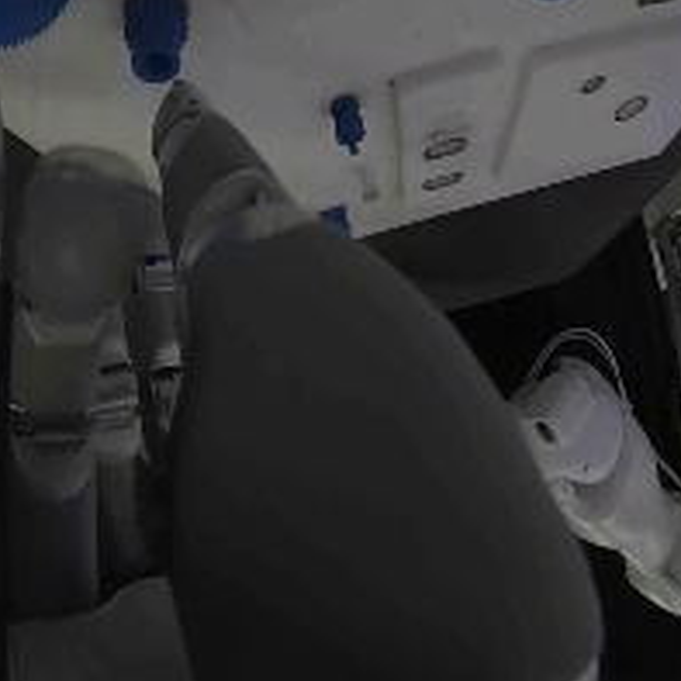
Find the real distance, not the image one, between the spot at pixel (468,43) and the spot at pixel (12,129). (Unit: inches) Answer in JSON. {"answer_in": 7.8}
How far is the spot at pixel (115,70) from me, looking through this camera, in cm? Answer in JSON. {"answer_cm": 14.6}
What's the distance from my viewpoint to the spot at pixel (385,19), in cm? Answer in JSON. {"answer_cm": 16.1}
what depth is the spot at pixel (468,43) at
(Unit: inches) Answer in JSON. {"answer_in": 7.2}
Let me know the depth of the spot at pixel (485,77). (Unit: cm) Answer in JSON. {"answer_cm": 19.4}
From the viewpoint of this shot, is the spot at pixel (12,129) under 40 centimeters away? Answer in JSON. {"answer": true}
